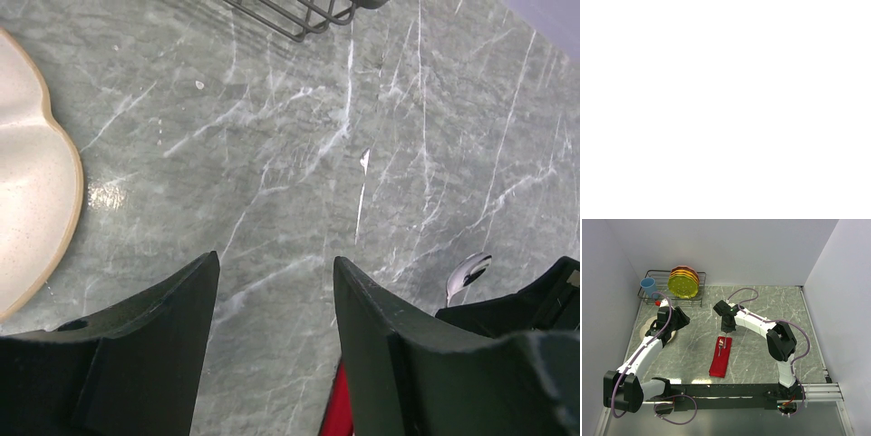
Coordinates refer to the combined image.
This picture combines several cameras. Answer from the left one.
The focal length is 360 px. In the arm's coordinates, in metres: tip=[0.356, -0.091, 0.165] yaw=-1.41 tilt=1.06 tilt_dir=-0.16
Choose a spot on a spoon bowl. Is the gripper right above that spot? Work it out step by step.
Spoon bowl: pixel (467, 269)
Going straight down, the gripper lands at: (189, 256)
Error right in the picture ≈ 0.231 m
Error up in the picture ≈ -0.009 m
Picture right, in the arm's axes = (cos(yaw), sin(yaw)) = (cos(-1.41), sin(-1.41)) = (0.160, -0.987)
Picture up, in the arm's axes = (-sin(yaw), cos(yaw)) = (0.987, 0.160)
Move = error right × picture right + error up × picture up = 0.231 × (0.160, -0.987) + (-0.009) × (0.987, 0.160) = (0.028, -0.229) m
Target = tip + move = (0.356, -0.091) + (0.028, -0.229) = (0.384, -0.320) m
Length of the move = √(0.028² + (-0.229)²) = 0.231 m
Lined up (within 0.02 m)? 0.231 ≥ 0.02, so no
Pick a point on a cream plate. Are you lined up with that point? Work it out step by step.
Cream plate: pixel (27, 209)
Going straight down, the gripper lands at: (189, 256)
Error right in the picture ≈ -0.106 m
Error up in the picture ≈ 0.029 m
Picture right, in the arm's axes = (cos(yaw), sin(yaw)) = (cos(-1.41), sin(-1.41)) = (0.160, -0.987)
Picture up, in the arm's axes = (-sin(yaw), cos(yaw)) = (0.987, 0.160)
Move = error right × picture right + error up × picture up = -0.106 × (0.160, -0.987) + 0.029 × (0.987, 0.160) = (0.012, 0.109) m
Target = tip + move = (0.356, -0.091) + (0.012, 0.109) = (0.368, 0.018) m
Length of the move = √(0.012² + 0.109²) = 0.110 m
Lined up (within 0.02 m)? 0.110 ≥ 0.02, so no
